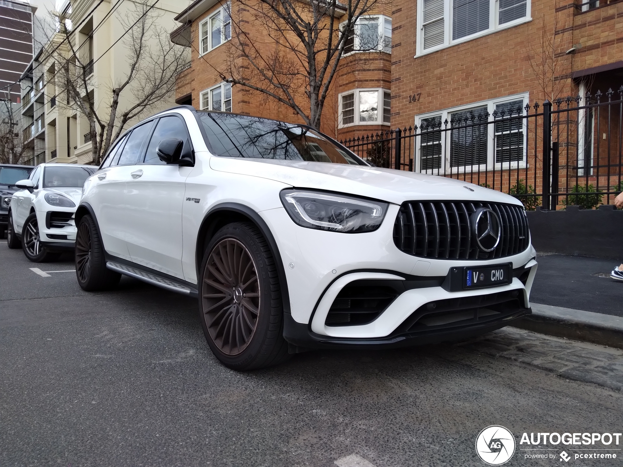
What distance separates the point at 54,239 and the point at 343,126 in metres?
12.8

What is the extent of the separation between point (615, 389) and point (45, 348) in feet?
12.1

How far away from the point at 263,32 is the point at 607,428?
17308 mm

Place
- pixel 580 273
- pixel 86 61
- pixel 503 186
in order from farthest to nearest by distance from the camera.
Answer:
pixel 86 61 → pixel 503 186 → pixel 580 273

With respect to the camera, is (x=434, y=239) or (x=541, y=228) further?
(x=541, y=228)

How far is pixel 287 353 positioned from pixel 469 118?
7429 millimetres

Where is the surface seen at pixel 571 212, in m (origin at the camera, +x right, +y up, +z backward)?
(3.72, 0.30, -6.86)

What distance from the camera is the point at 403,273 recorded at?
2408mm

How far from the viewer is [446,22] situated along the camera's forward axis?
40.1ft

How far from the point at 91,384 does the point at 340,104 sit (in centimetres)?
1691

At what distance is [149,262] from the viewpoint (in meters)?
3.99

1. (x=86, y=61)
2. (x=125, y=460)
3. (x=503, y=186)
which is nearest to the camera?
(x=125, y=460)

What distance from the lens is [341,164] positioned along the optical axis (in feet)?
11.9

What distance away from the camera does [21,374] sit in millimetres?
2896

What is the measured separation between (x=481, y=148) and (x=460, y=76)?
90.3 inches

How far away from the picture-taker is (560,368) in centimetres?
308

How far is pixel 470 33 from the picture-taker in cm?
1182

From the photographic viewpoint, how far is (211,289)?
3.11 m

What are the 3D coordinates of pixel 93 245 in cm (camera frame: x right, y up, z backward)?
(-227, -12, -499)

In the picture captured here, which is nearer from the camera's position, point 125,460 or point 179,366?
point 125,460

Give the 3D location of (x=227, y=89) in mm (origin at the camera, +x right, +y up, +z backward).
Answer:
(-3145, 5399, -17938)

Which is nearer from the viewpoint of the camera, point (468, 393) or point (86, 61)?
point (468, 393)

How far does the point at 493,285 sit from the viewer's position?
275 cm
